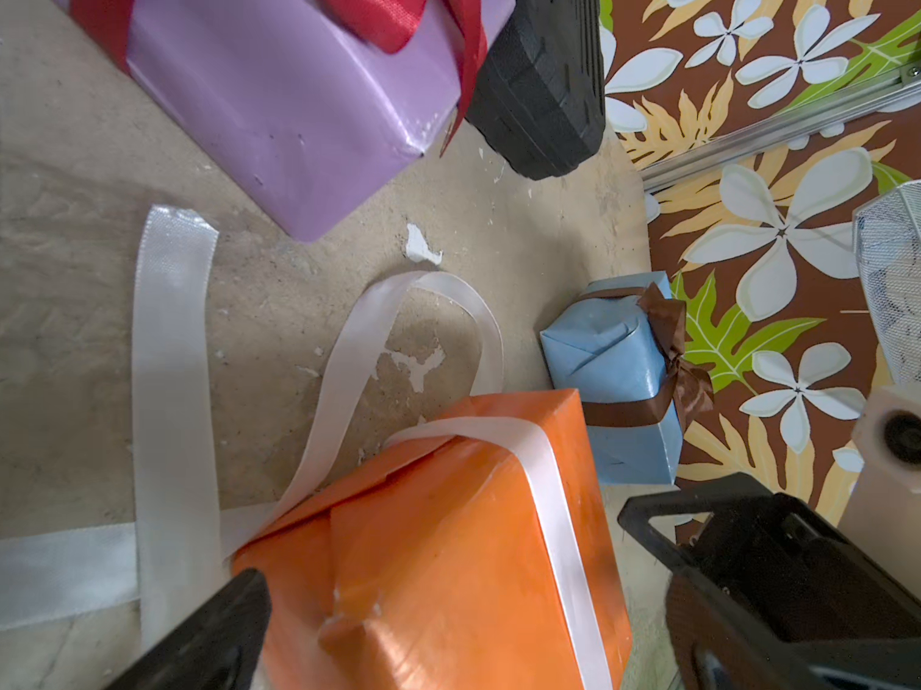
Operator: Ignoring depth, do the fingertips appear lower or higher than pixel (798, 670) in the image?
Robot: higher
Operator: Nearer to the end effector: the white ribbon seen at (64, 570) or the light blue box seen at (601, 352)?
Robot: the white ribbon
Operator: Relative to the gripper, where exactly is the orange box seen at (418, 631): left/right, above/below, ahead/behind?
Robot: 1.4cm left / 1.1cm down / 0.1cm back
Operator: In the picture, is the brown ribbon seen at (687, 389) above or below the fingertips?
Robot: above
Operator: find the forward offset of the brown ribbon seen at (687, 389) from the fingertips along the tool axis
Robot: about 25.2cm
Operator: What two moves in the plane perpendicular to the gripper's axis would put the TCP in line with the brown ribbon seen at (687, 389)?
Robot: 18.8cm right / 9.7cm down
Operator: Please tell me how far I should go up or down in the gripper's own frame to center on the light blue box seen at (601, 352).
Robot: 4.4cm down
